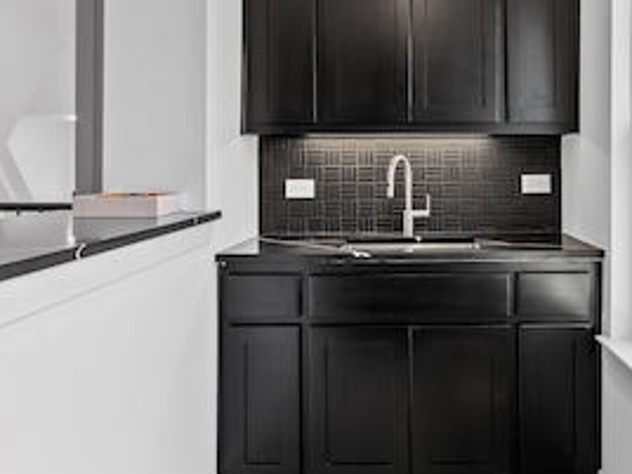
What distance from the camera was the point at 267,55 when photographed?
3.57m

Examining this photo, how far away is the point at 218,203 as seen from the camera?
3230mm

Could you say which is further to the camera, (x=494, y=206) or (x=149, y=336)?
(x=494, y=206)

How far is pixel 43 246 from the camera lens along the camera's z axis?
69.9 inches

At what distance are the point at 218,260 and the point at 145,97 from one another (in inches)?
26.2

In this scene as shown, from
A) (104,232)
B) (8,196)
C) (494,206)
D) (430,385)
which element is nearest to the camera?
(104,232)

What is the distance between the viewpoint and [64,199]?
6.88 metres

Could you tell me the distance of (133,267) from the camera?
2.27 meters

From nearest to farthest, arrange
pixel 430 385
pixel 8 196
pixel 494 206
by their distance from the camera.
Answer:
1. pixel 430 385
2. pixel 494 206
3. pixel 8 196

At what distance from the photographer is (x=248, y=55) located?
3.58 m

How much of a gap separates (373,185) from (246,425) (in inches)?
48.1

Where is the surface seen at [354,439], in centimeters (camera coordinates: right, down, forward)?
(16, 76, 334)

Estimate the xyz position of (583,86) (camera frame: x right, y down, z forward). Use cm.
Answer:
(110, -62, 340)

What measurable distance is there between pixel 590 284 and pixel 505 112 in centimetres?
81

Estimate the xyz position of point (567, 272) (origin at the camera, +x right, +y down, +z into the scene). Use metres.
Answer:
(0.96, 0.13, 3.21)

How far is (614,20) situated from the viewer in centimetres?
294

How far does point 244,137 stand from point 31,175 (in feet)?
11.6

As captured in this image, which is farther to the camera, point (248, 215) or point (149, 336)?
point (248, 215)

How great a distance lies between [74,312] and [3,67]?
5.36m

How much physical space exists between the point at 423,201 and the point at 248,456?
4.42 ft

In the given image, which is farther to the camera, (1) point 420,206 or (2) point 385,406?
(1) point 420,206

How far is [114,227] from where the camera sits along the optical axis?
7.53 feet

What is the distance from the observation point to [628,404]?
2839 mm
